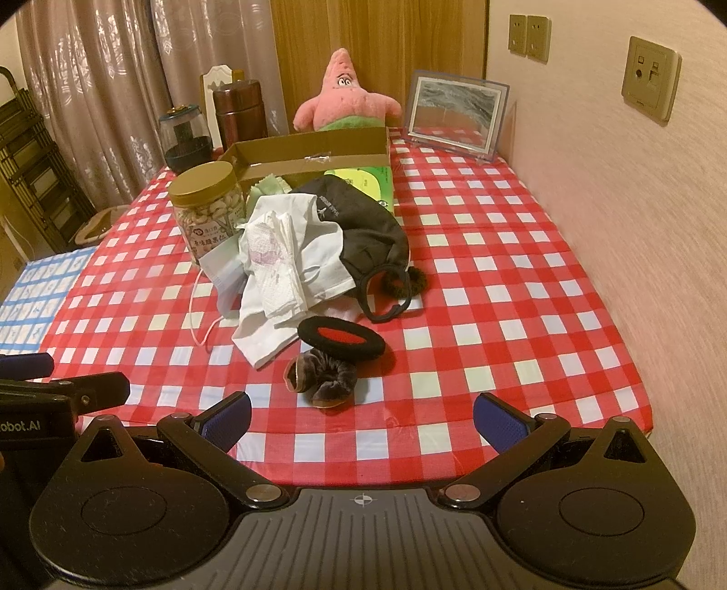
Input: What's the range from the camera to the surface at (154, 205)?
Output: about 60.7cm
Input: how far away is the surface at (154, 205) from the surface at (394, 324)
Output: about 59.4cm
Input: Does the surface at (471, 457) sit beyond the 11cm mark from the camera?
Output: yes
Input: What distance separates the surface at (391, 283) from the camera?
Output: about 38.5cm
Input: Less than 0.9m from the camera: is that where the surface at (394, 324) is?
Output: yes
